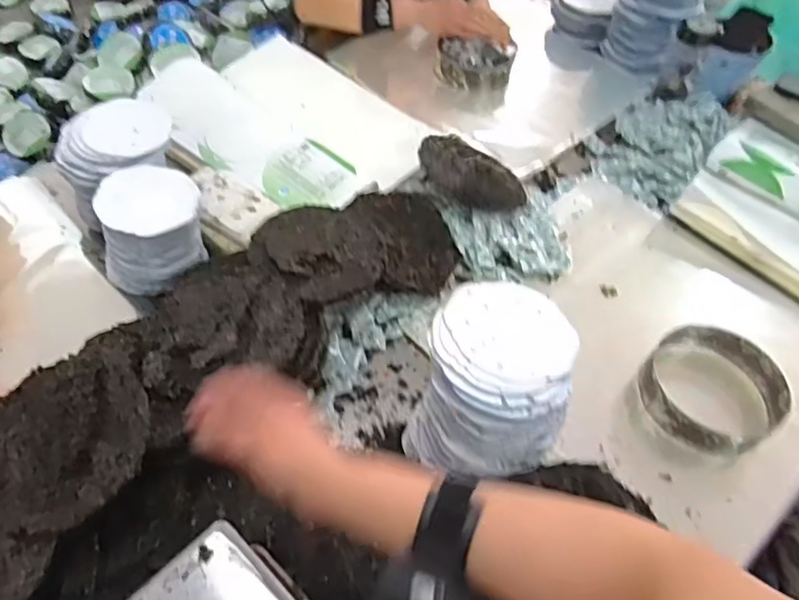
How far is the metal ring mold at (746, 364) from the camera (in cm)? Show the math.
Edges: (637, 389), (791, 390)
Real span ≈ 21.3 cm
Span in pixels = √((791 − 637)² + (390 − 389)²) = 154 px
Focal length ≈ 620 px
Distance from the camera = focal length × real span ÷ span in pixels = 620 × 21.3 ÷ 154 = 85.8 cm
